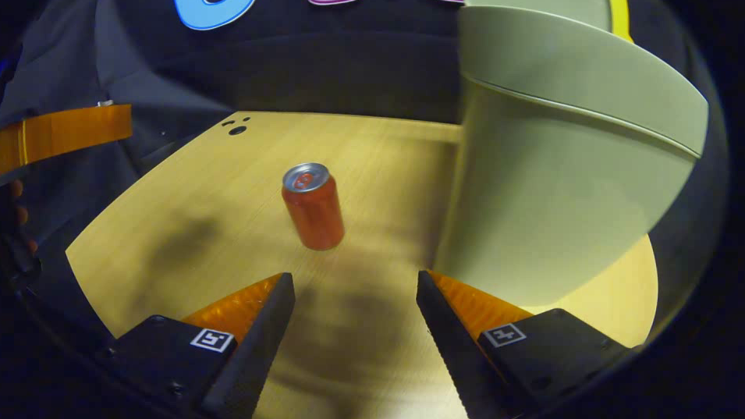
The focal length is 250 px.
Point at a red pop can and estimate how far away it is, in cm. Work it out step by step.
Location: (314, 206)
Opposite edges: (289, 215), (338, 199)
Size in the image = √((338 - 289)² + (215 - 199)²) = 52 px
True size ≈ 5.9 cm
Depth = focal length × true size / size in the image = 250 × 5.9 / 52 = 28.4 cm
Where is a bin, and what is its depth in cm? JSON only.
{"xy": [554, 179], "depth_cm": 9.5}
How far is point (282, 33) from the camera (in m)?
0.462
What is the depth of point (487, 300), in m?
0.095
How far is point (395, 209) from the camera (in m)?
0.360
